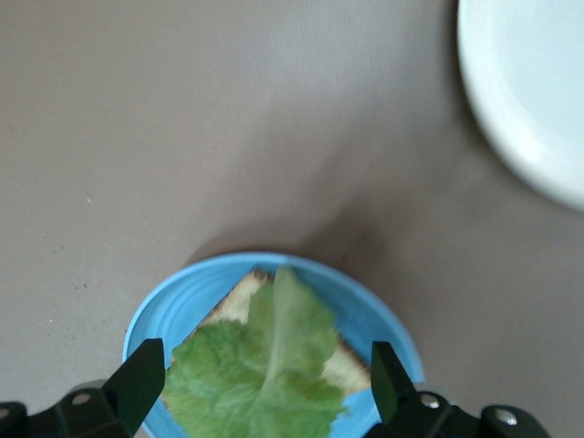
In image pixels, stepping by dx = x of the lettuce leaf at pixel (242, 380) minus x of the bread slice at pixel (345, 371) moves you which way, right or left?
Left

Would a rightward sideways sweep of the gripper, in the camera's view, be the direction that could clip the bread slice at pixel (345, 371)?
Yes

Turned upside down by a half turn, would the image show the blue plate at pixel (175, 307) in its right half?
Yes

